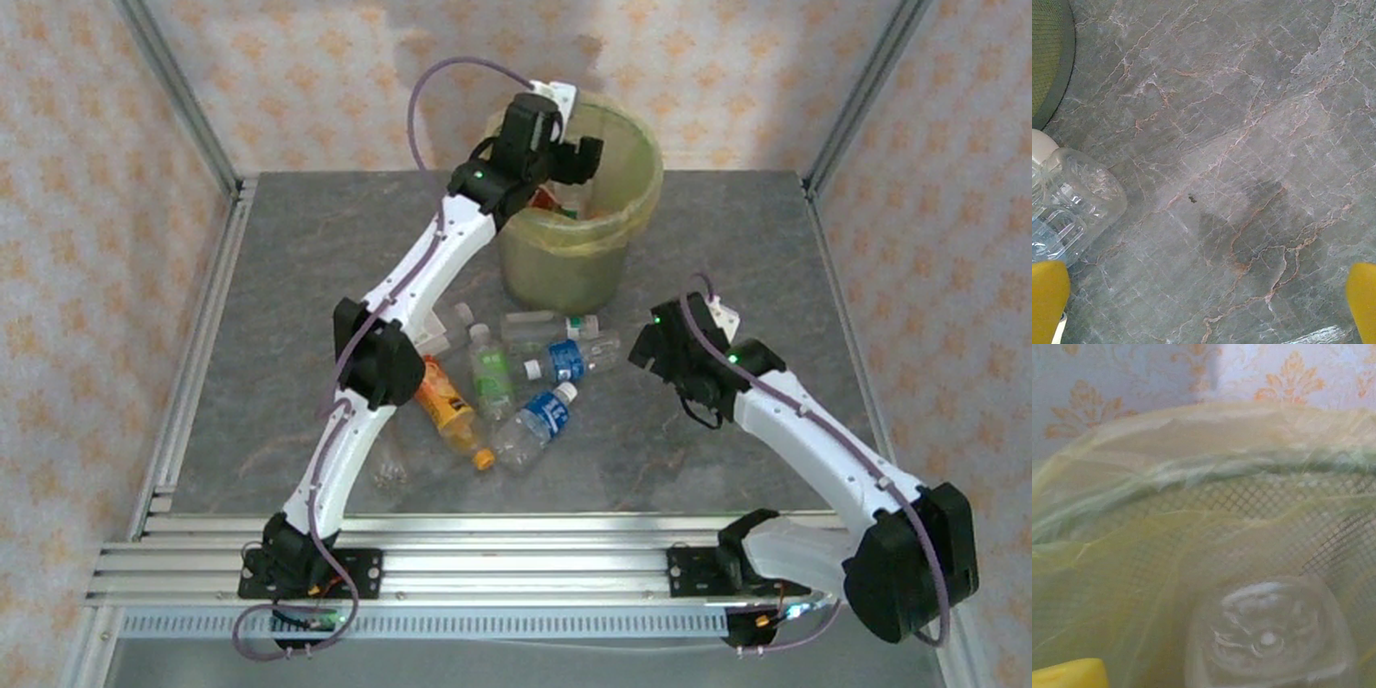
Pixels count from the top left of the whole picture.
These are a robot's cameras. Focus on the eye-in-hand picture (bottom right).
Relative to the gripper's fingertips, the yellow-green bag near (x=1270, y=468) is positioned 0.003 m right, 0.040 m up and 0.046 m forward.
